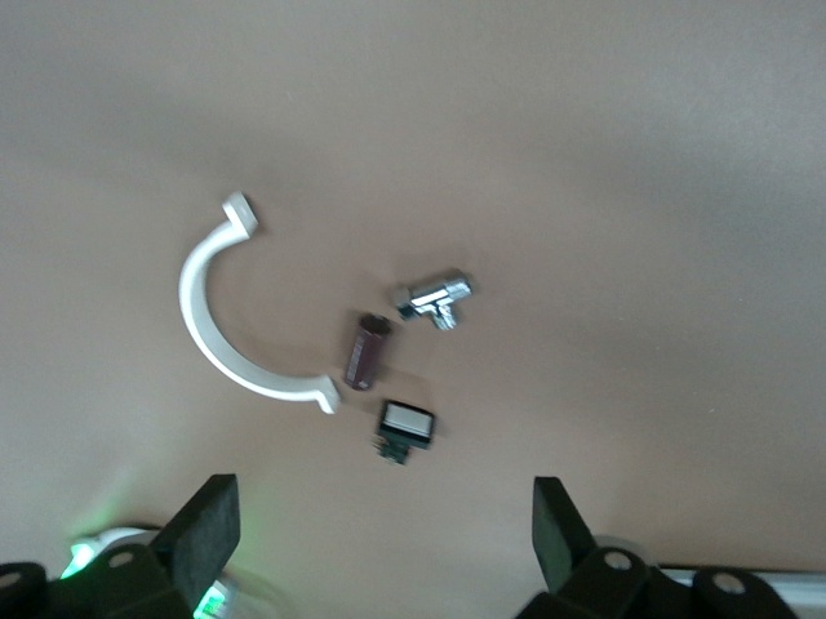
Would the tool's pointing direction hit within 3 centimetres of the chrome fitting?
no
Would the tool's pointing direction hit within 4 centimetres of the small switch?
no
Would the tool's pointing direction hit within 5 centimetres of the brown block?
yes
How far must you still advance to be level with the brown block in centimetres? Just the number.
24.7
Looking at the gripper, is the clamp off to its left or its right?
left
